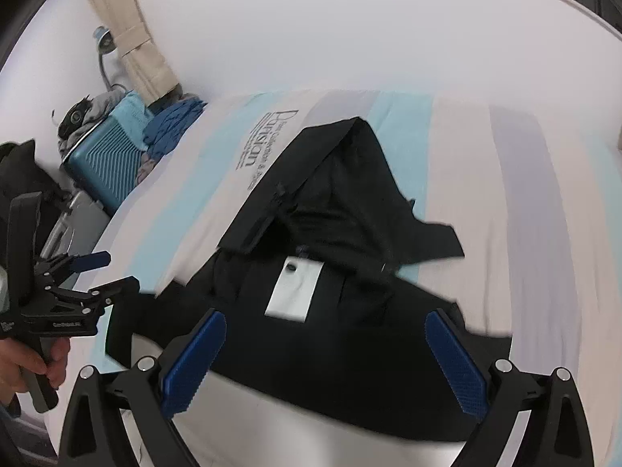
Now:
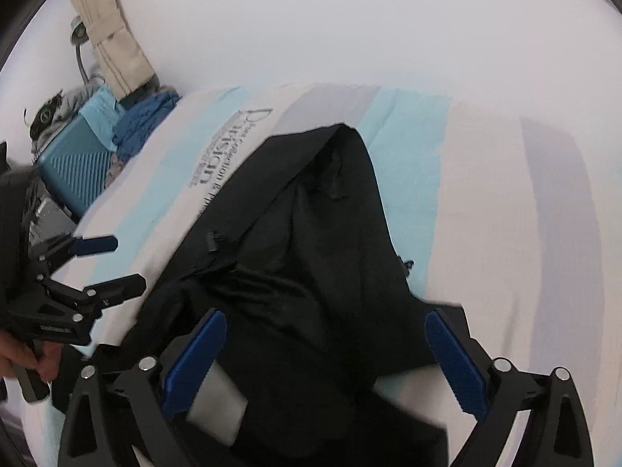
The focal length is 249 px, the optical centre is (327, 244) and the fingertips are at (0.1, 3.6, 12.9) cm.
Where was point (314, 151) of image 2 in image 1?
[341, 136]
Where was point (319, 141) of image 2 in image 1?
[343, 130]
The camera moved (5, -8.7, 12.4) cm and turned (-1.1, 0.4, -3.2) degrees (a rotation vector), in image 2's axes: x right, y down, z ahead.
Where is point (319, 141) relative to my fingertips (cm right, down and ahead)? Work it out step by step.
In image 1: (343, 130)
Lens distortion: too large to triangulate
Estimated depth ≈ 30.6 cm
Right of the camera ≈ -1.1 cm
Down from the camera ≈ -13.4 cm
Offset = (right, down, depth) − fingertips = (-1.1, -13.4, 30.6) − (0.1, 3.6, 12.9) = (-1.2, -17.0, 17.7) cm
Between the fingers? no
